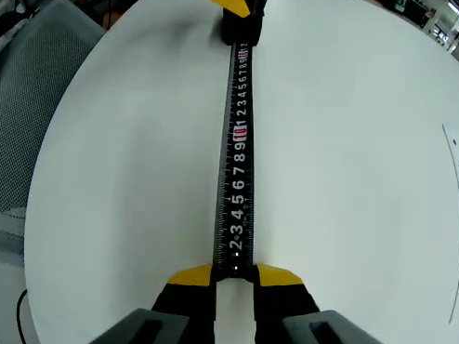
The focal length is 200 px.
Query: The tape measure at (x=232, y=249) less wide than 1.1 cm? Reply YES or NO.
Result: NO
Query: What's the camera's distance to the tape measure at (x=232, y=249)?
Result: It's roughly 115 mm from the lens.
